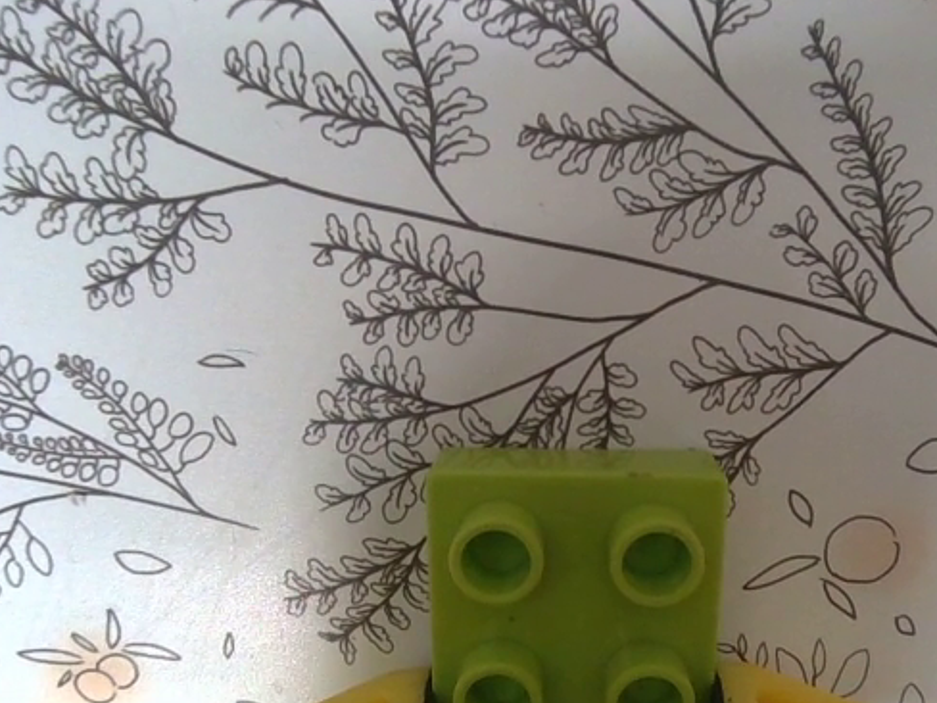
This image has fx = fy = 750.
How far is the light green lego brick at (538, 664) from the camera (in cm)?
8.3
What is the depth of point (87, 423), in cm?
8.6
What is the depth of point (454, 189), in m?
0.080
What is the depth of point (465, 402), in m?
0.085
